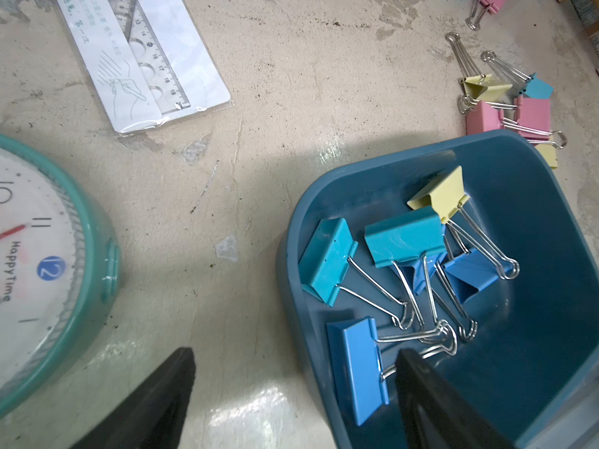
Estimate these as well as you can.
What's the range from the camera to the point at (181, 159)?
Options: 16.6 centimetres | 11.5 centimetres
16.6 centimetres
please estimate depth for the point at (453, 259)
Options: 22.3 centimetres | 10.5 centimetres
22.3 centimetres
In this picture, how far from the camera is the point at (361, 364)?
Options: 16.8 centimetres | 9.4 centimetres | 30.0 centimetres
16.8 centimetres
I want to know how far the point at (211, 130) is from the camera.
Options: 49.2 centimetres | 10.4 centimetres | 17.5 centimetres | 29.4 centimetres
17.5 centimetres
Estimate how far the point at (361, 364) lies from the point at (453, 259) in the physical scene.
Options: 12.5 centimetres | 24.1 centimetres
12.5 centimetres
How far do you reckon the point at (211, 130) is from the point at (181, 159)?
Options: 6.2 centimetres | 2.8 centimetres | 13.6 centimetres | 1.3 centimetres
2.8 centimetres
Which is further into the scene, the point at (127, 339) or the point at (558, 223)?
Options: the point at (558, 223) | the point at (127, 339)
the point at (558, 223)
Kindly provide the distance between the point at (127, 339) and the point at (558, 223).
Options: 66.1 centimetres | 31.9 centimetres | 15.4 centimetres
31.9 centimetres
